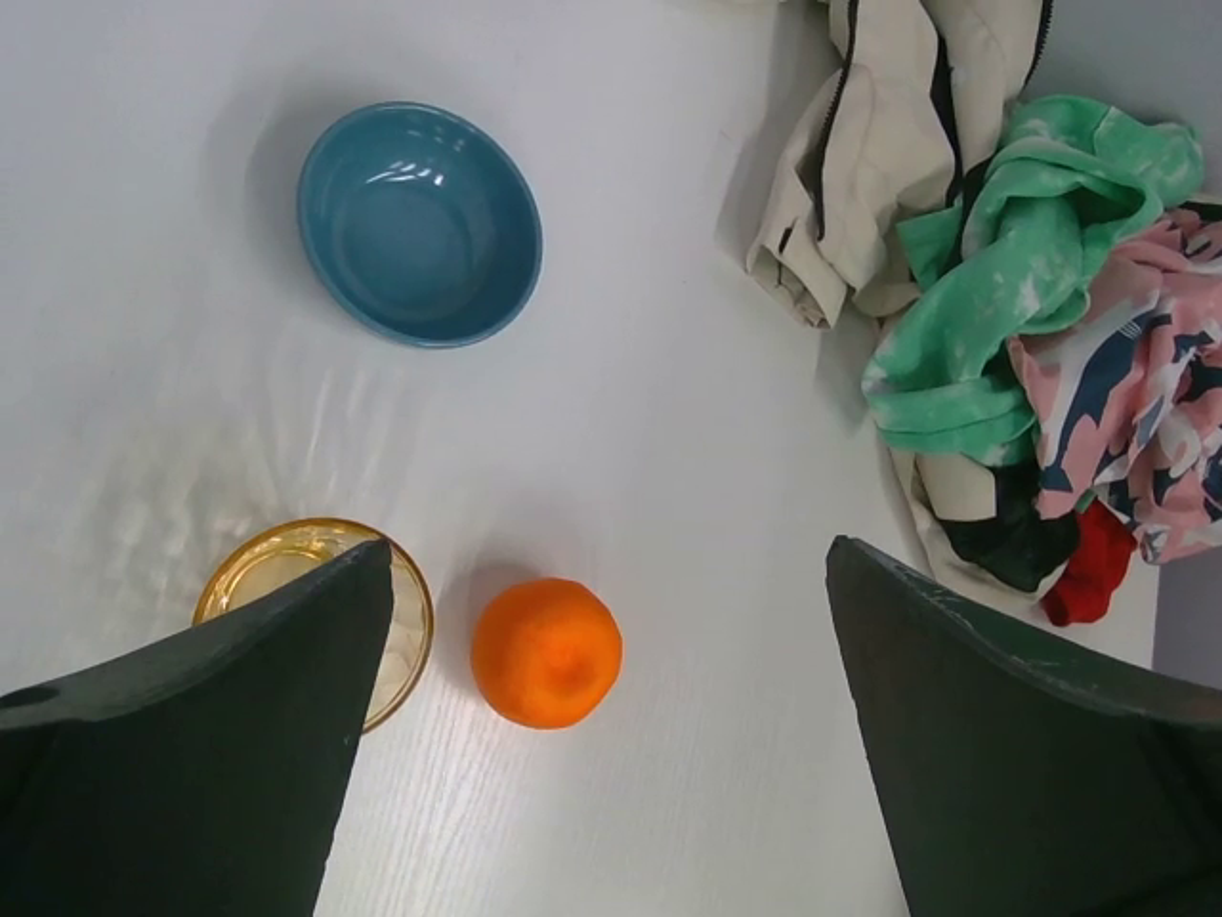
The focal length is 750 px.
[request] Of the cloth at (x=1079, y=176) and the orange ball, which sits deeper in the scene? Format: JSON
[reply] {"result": "cloth"}
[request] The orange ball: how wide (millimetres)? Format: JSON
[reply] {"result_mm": 73}
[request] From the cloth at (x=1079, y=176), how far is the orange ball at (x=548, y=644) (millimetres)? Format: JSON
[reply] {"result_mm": 441}
